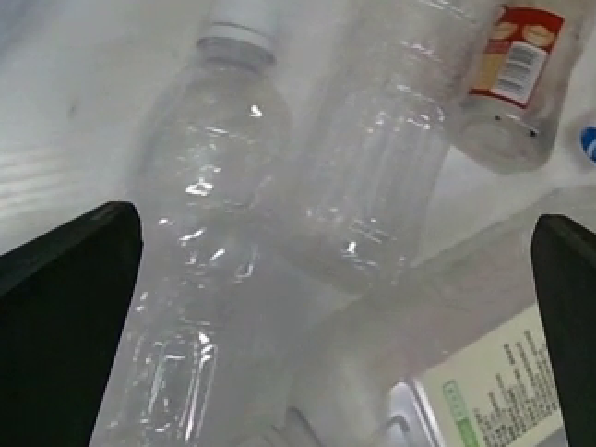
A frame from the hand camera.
What's the range from the camera to the white-capped bottle at pixel (187, 266)?
A. 12.7 inches B. 27.7 inches

A

Where along the depth axis is the big white-labelled bottle at pixel (491, 377), counting from the camera?
A. 5.3 inches B. 11.2 inches C. 23.5 inches D. 2.5 inches

B

In this picture, how far from the camera is pixel (476, 361)?
A. 4.5 inches B. 17.5 inches C. 7.0 inches D. 11.1 inches

D

how far away is the red-capped bottle at pixel (528, 54) from the big white-labelled bottle at pixel (491, 377)
A. 12.2 inches B. 5.9 inches

B

